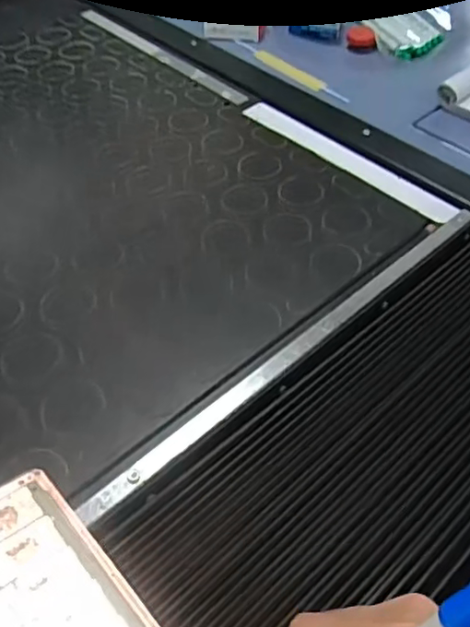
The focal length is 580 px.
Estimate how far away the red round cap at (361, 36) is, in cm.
76.5
